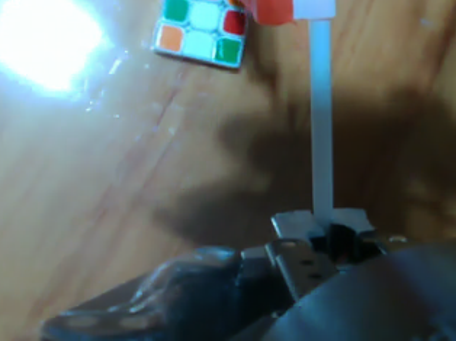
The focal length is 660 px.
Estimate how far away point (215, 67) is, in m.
0.469
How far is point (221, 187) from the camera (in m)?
0.471
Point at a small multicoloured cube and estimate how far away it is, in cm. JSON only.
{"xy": [199, 34], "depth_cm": 41.1}
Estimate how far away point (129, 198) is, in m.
0.463
